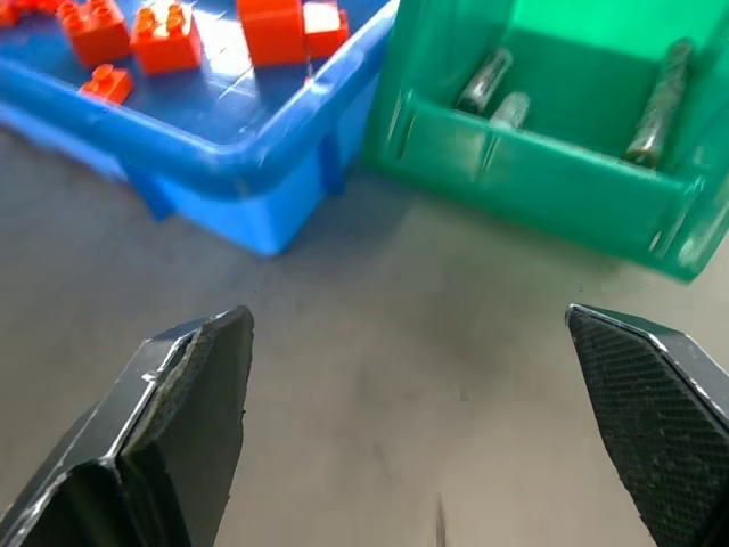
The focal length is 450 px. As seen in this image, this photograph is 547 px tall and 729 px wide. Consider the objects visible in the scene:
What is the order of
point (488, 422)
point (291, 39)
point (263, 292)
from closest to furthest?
point (488, 422)
point (263, 292)
point (291, 39)

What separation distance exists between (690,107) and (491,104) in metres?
0.087

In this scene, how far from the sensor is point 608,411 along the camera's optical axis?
8.5 centimetres

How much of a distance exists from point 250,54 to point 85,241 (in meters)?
0.129

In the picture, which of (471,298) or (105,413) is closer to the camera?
(105,413)

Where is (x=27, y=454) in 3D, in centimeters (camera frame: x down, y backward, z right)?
(6.1, -15.0, -11.2)

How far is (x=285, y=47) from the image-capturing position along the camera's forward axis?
23.8 centimetres

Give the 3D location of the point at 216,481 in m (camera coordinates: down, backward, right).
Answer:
(0.035, -0.074, -0.024)

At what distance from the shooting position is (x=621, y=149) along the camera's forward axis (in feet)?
0.697

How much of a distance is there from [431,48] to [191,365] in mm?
155

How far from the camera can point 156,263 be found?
7.56 inches

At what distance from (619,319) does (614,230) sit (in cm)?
9.3

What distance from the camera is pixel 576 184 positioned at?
161 millimetres

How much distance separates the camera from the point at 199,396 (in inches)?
2.73

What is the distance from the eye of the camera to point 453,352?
16.7 centimetres

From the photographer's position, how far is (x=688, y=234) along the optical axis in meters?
0.154

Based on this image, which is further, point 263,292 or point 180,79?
point 180,79

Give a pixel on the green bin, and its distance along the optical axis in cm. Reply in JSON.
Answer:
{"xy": [535, 171], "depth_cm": 16.4}
